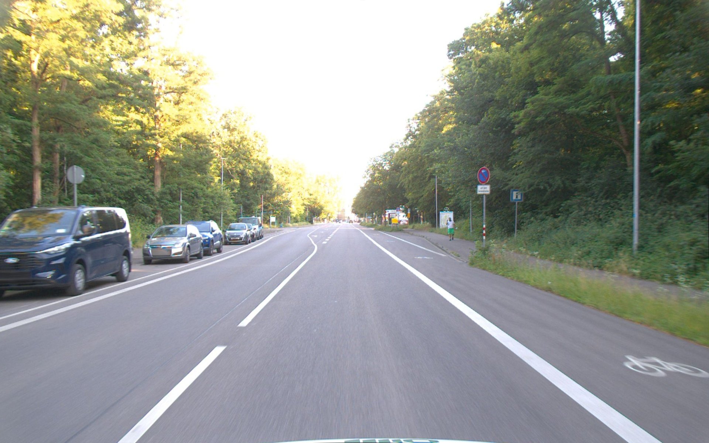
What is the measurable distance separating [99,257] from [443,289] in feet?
27.3

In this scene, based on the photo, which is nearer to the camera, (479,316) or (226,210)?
(479,316)

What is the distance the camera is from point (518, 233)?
102ft

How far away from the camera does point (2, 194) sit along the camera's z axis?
74.7 feet

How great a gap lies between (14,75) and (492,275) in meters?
22.8

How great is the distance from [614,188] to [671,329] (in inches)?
721

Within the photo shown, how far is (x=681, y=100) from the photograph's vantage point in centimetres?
1916

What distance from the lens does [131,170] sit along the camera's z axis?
42.5 m

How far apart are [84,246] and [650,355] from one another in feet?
38.7

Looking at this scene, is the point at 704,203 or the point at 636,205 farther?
the point at 636,205

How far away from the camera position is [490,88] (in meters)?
35.5

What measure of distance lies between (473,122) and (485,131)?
3.08 metres

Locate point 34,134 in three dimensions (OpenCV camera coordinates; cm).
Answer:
(-1497, -367, 2740)

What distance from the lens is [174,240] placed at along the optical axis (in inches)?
924

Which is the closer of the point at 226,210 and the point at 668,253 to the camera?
the point at 668,253

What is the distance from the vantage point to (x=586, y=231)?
78.5 feet

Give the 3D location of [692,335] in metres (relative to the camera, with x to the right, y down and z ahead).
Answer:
(4.66, 1.57, 8.38)

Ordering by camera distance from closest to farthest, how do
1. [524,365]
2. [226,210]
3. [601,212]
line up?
[524,365] < [601,212] < [226,210]

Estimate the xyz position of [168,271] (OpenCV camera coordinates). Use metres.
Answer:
(-6.52, 1.74, 20.25)

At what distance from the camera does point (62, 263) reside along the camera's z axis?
12663 millimetres

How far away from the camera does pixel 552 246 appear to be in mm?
24794

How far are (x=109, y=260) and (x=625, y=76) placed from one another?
59.5 feet

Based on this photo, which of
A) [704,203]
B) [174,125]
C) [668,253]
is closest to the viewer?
[668,253]
